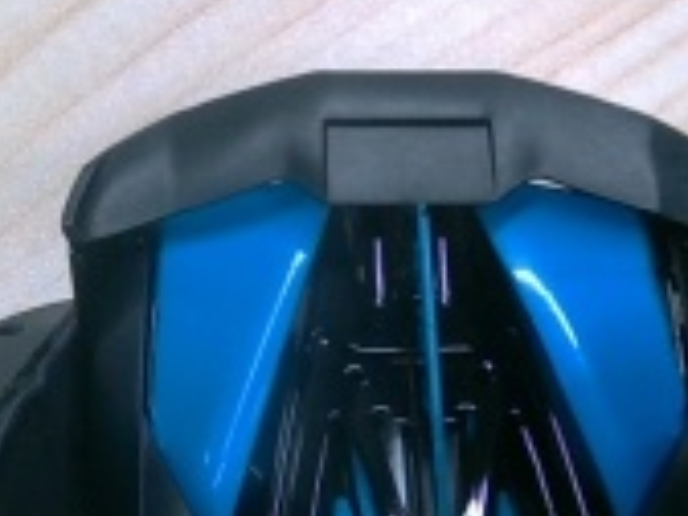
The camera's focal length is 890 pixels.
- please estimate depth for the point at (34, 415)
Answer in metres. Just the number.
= 0.072
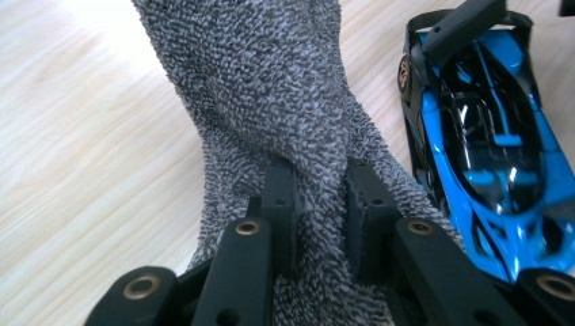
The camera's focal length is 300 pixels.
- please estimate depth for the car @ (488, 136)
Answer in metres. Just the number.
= 0.142
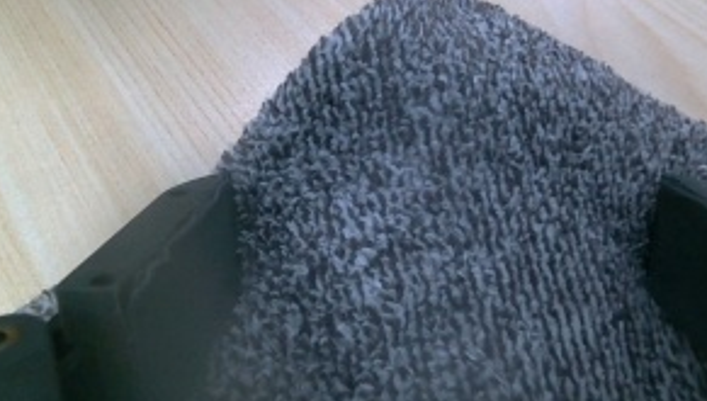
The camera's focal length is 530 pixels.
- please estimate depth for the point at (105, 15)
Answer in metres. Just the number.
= 0.146
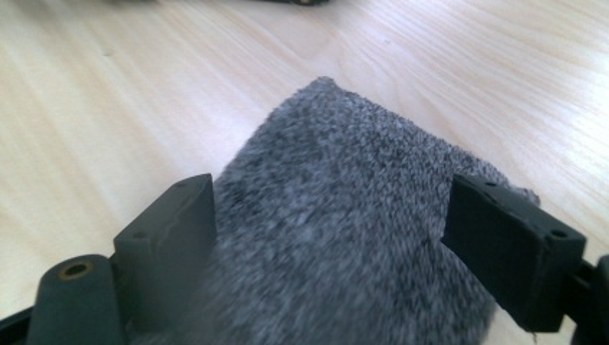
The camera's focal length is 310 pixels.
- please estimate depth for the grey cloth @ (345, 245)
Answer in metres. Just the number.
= 0.104
